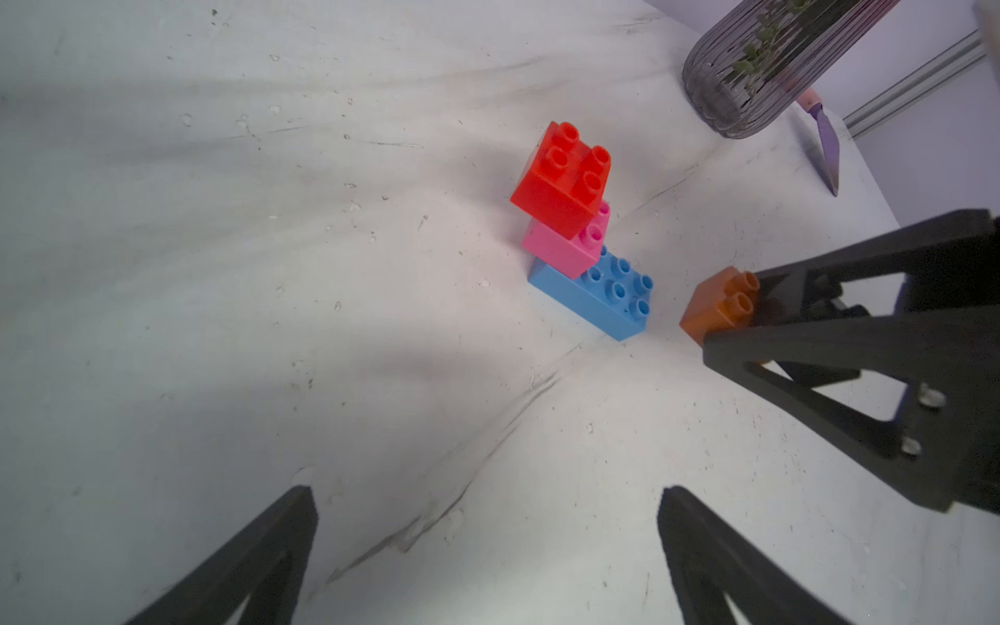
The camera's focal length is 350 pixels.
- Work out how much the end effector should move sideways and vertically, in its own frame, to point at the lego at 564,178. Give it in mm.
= right 29 / up 68
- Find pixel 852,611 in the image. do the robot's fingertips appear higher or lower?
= higher
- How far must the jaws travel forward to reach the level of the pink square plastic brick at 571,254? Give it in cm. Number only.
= 9.0
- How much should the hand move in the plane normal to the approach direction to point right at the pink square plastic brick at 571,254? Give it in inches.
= right 1.4 / up 1.4
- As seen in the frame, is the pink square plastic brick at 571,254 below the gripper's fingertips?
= no
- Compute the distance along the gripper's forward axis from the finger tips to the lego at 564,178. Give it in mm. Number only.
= 83
